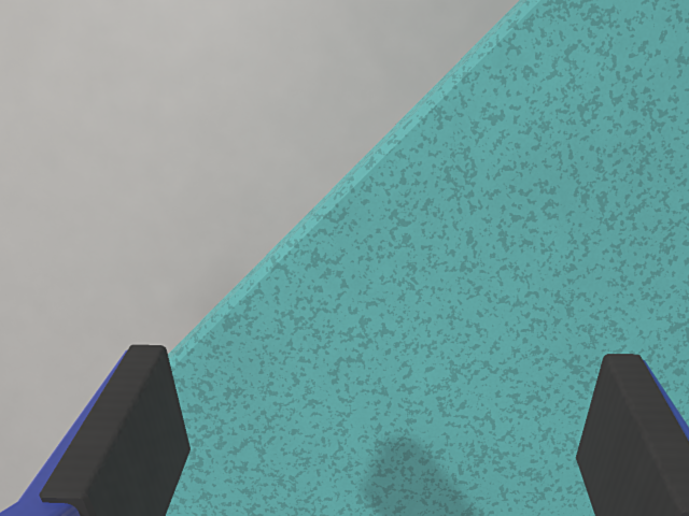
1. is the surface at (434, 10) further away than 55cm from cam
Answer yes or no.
yes
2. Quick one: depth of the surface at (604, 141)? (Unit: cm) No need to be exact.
13cm
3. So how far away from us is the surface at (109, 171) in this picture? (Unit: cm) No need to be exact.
100cm
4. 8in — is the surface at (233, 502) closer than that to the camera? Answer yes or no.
yes
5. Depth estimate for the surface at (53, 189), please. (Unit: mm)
1014mm
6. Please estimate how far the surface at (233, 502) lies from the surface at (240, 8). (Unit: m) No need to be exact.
0.92m
